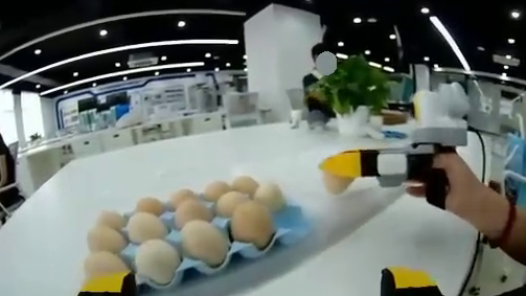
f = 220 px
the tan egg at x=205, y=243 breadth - 4.3 cm.
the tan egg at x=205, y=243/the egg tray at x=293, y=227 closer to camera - The tan egg.
